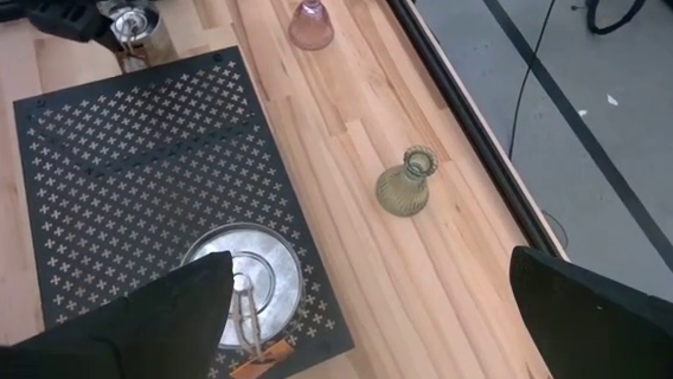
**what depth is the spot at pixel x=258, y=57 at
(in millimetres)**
574 millimetres

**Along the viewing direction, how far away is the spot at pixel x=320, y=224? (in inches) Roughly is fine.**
19 inches

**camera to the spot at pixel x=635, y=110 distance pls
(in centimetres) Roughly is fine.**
167 centimetres

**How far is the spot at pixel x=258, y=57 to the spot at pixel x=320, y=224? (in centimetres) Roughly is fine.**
27 centimetres

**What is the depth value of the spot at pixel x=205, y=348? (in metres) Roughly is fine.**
0.09 metres

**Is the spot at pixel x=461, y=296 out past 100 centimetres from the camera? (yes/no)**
no

